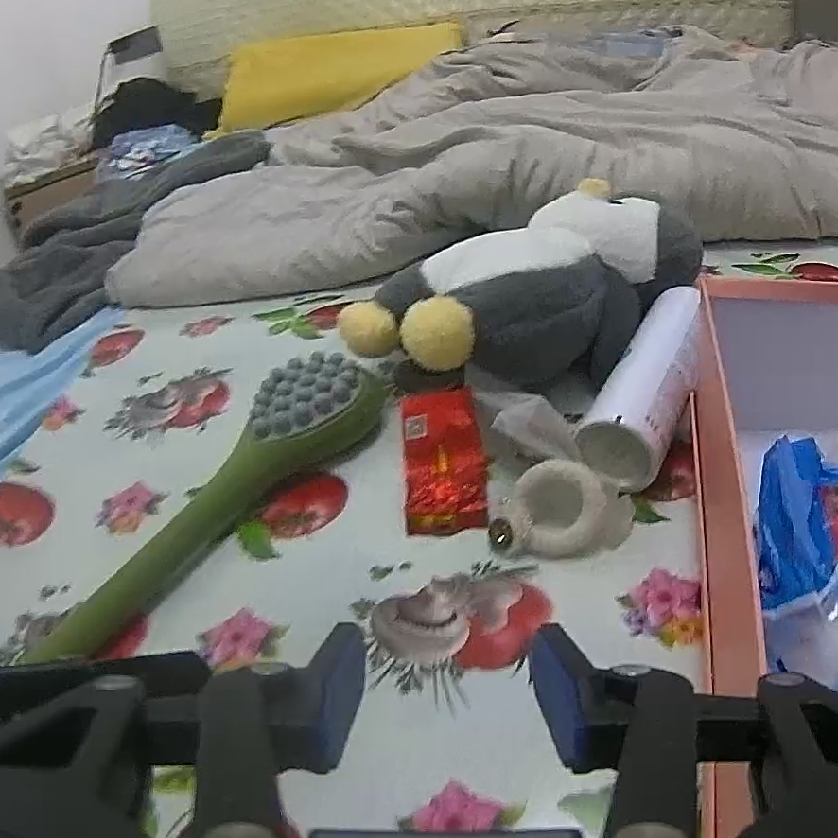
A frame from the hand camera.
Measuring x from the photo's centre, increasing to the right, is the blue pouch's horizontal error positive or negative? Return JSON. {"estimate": "positive"}
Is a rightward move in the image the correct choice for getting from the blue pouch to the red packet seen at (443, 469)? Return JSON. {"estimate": "no"}
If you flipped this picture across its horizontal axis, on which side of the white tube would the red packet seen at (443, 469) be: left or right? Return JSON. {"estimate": "left"}
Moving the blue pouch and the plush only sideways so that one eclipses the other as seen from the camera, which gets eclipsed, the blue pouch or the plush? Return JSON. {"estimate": "the plush"}
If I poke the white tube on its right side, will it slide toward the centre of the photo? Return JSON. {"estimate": "yes"}
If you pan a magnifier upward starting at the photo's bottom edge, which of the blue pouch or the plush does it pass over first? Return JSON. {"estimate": "the blue pouch"}
